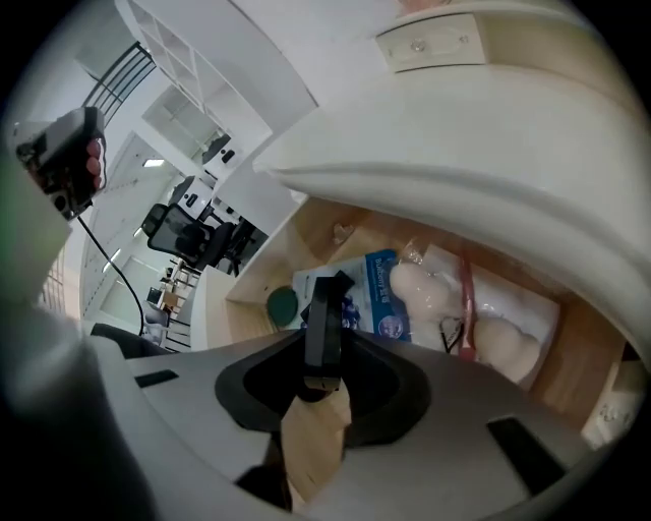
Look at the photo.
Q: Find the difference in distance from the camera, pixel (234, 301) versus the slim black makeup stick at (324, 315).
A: About 96 millimeters
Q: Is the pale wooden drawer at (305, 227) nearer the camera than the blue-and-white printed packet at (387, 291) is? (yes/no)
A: No
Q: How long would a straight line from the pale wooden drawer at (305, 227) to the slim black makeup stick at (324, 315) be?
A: About 132 millimeters
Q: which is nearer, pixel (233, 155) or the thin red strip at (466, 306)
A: The thin red strip at (466, 306)
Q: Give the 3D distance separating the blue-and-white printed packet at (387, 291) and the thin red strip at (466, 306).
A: About 79 millimeters
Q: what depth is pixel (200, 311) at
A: About 156 millimeters
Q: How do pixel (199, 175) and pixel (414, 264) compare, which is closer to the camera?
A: Pixel (414, 264)
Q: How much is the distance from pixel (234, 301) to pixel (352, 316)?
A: About 160 millimeters
